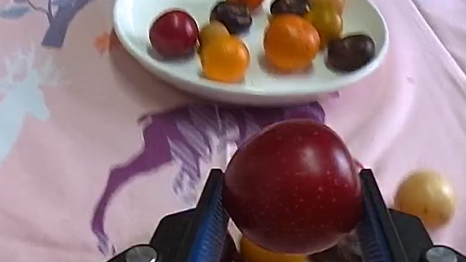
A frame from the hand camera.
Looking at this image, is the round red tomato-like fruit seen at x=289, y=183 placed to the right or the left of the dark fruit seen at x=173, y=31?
right
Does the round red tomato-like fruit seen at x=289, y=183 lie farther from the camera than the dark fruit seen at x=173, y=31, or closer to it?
closer
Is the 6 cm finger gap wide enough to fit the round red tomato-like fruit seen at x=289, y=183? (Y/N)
Y.
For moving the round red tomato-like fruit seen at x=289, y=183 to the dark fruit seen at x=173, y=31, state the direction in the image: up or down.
up
